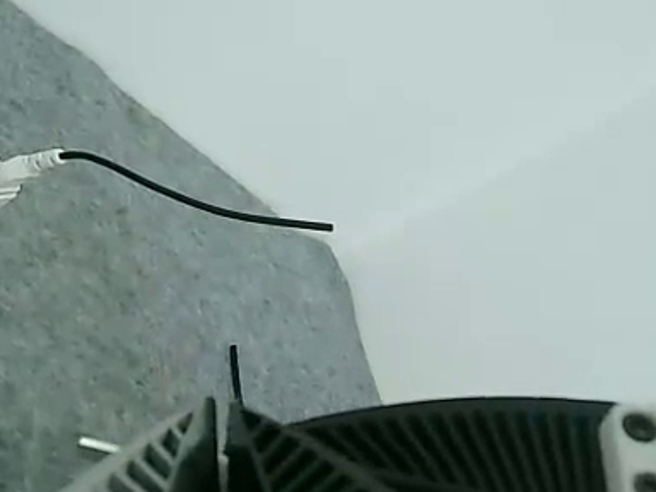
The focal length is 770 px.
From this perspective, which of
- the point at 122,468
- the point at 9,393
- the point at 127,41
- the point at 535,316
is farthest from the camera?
the point at 535,316

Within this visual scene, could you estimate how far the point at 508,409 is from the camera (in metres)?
0.139

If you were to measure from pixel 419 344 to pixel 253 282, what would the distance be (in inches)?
8.12

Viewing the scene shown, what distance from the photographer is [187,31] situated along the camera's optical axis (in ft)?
1.464

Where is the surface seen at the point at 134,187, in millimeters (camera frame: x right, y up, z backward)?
(-93, 28, -369)

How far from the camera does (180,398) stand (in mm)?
350

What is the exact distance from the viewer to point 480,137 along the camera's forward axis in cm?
60.5

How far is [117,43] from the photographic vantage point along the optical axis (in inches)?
16.20

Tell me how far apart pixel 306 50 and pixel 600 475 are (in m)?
0.389

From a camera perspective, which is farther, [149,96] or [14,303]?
[149,96]

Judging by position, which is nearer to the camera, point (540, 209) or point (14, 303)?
point (14, 303)

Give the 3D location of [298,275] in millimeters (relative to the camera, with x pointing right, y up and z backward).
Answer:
(-20, -20, -528)

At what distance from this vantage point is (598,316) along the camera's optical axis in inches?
22.24

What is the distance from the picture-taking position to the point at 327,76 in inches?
19.95

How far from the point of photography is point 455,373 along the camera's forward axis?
607 millimetres

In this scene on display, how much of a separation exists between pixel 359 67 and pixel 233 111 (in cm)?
8.7

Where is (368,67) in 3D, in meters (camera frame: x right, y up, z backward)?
(0.026, 0.115, -0.511)

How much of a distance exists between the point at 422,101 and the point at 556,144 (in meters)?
0.124

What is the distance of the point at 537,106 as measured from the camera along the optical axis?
0.586m

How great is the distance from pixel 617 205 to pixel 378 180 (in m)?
0.176

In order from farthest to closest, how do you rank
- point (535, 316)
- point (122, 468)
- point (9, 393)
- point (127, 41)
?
point (535, 316), point (127, 41), point (9, 393), point (122, 468)

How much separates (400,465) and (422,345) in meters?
0.488

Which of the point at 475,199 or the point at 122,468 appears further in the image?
the point at 475,199
